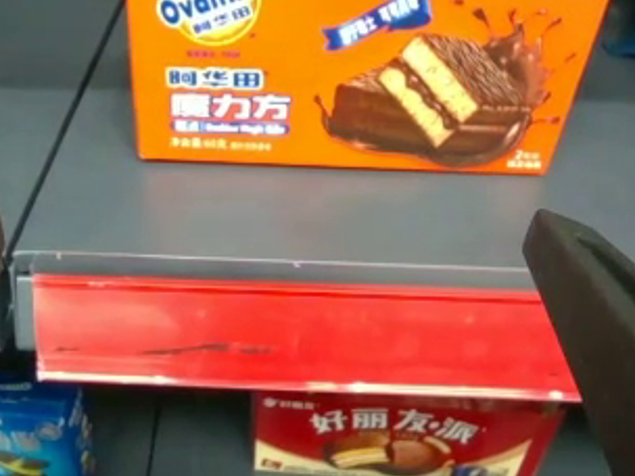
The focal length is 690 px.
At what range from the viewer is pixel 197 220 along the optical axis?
267 mm

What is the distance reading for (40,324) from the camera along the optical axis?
0.245 metres

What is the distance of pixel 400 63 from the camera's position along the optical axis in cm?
28.2

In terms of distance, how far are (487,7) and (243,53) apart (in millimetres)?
95

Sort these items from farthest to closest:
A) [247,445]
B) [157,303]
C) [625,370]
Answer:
1. [247,445]
2. [157,303]
3. [625,370]

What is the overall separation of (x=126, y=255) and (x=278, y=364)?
0.071 meters

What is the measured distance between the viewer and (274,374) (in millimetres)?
261

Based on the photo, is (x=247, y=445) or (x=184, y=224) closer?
(x=184, y=224)

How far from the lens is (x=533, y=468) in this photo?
64.9cm

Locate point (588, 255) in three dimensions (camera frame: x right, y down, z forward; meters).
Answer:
(0.043, 0.003, 0.117)

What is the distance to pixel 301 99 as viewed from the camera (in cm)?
28.7

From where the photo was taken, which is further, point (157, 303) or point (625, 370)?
point (157, 303)

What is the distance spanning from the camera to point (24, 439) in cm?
55.0

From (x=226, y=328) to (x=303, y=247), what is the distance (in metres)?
0.042

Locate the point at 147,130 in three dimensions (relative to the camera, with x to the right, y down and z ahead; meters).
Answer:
(-0.074, -0.047, 0.290)

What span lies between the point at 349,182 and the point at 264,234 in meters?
0.054

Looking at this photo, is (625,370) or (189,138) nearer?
(625,370)

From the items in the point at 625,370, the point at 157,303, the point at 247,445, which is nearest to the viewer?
the point at 625,370

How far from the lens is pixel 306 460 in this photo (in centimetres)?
65.3

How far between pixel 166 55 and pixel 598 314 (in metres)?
0.213

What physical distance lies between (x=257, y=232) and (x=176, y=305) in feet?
0.140

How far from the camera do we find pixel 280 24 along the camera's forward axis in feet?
0.887

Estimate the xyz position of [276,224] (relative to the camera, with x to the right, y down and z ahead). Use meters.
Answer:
(-0.017, -0.005, 0.271)
